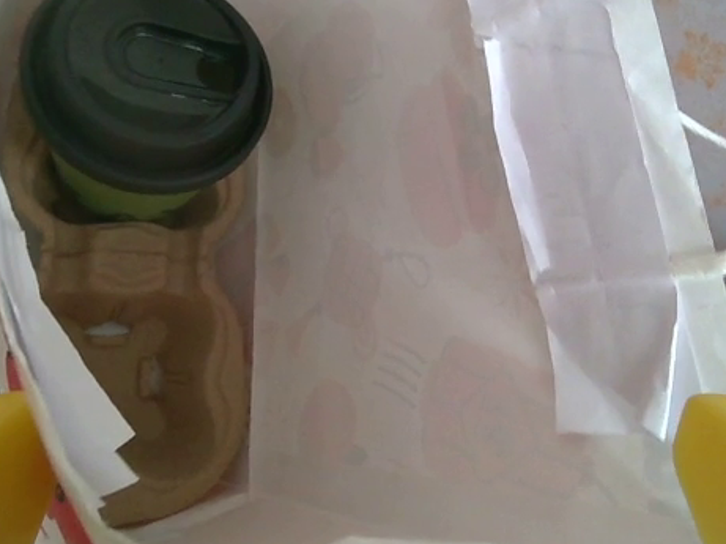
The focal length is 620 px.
Gripper pointing at the flower-printed paper bag at (383, 208) with under 2cm of offset from its axis? Format: JSON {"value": false}
What is the two-direction offset between the gripper axis and the takeout coffee at (147, 74)? [cm] A rough figure will do. Format: JSON Use signs: + is right and up. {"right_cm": -8, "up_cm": 2}
How far is it, along the gripper's heading, from the fingertips to the cardboard carrier at (139, 350)? [cm] A rough figure will do. Format: JSON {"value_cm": 15}
